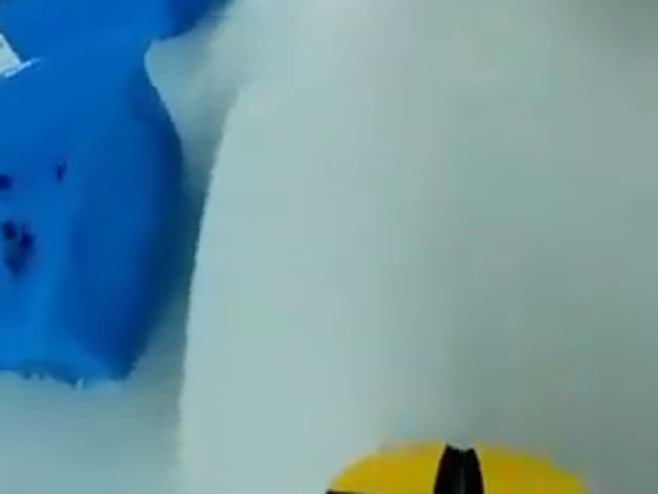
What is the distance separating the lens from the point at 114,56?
0.15 m

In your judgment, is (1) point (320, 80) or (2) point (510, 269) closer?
(2) point (510, 269)

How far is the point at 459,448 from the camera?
122 mm

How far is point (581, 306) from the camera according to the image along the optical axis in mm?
131

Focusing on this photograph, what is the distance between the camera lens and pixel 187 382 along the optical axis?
14.7cm

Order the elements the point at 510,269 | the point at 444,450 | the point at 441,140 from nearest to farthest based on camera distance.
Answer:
the point at 444,450
the point at 510,269
the point at 441,140

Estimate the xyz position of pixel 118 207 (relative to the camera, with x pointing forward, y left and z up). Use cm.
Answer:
(14.6, 7.2, 1.3)

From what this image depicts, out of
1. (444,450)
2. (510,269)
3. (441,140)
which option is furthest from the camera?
(441,140)

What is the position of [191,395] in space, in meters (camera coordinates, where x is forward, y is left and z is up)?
(0.145, 0.047, -0.048)

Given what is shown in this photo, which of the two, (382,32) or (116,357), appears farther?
(382,32)

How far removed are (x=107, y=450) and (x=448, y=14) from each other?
23.7 centimetres

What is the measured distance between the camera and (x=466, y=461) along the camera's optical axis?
112mm

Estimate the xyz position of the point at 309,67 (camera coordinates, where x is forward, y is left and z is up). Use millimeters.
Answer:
(201, 12, 80)

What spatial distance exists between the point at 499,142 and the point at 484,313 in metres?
0.07

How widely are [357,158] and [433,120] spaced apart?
0.110 ft

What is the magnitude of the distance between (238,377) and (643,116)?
0.19 m

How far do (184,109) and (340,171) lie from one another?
8.8cm

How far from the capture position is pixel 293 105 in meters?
0.19

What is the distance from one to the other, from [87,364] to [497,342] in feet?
0.43

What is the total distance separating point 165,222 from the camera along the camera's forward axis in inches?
6.85

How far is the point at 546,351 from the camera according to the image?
0.13 m

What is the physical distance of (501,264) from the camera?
0.469 feet

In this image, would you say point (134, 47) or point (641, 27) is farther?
point (641, 27)
